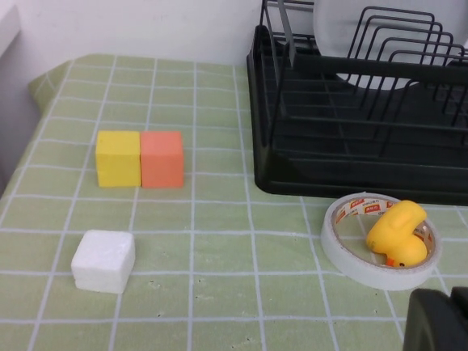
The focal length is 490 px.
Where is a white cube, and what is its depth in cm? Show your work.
Position in the image: (103, 260)
Opposite edges: (73, 256), (133, 264)
Apparent size = sqrt((133 - 73)**2 + (264 - 256)**2) = 61 px
True size ~ 4.4 cm
Distance = focal length * true size / apparent size = 490 * 4.4 / 61 = 35.3 cm
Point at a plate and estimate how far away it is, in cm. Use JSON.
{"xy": [339, 23], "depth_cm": 61.3}
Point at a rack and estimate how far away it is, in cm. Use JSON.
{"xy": [364, 182], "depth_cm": 46.4}
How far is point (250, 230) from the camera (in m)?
0.427
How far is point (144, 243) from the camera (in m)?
0.400
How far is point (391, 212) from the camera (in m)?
0.405
